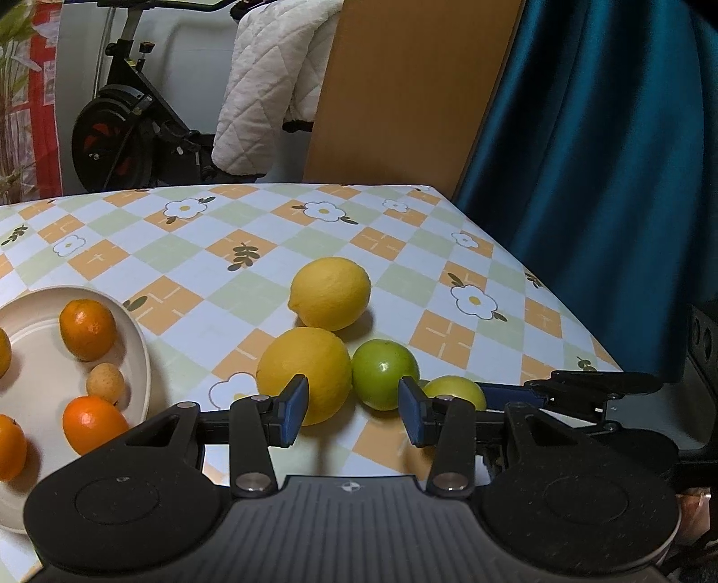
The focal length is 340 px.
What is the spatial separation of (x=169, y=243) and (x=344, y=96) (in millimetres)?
435

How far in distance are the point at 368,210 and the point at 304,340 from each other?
1.024 ft

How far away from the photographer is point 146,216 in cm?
34.2

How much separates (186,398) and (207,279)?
0.124 m

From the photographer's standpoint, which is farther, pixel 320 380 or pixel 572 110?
pixel 572 110

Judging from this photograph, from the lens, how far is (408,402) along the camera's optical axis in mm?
128

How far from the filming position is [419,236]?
436 mm

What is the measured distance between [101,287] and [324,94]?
0.515 meters

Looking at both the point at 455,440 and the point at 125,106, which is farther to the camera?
the point at 125,106

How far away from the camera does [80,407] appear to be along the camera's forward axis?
0.434 ft

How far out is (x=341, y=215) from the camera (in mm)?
430

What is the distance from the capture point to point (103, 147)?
0.887m

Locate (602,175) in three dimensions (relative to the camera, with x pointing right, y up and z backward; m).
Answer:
(0.399, 0.205, -0.393)

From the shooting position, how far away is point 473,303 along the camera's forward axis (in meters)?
0.348

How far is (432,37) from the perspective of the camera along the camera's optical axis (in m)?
0.443

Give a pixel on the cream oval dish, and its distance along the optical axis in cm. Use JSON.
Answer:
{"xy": [135, 341], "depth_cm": 19.5}

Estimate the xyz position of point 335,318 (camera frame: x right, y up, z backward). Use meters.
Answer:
(-0.012, -0.010, -0.246)
